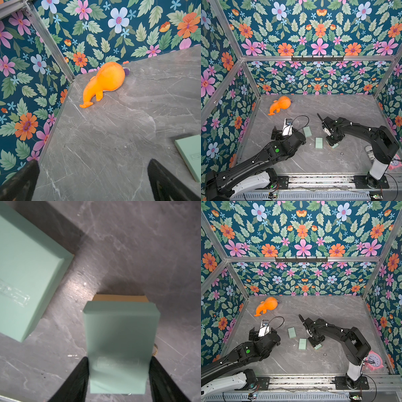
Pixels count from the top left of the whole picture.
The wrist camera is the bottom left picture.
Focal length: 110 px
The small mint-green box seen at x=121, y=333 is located 0.033 m from the end effector's fingertips.
